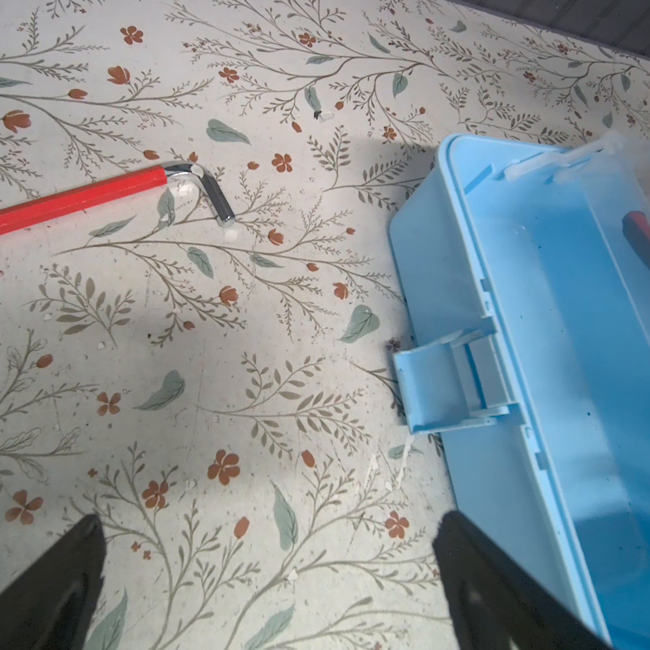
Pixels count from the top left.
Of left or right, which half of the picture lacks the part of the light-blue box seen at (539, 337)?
left

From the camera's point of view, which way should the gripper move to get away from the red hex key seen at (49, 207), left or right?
right

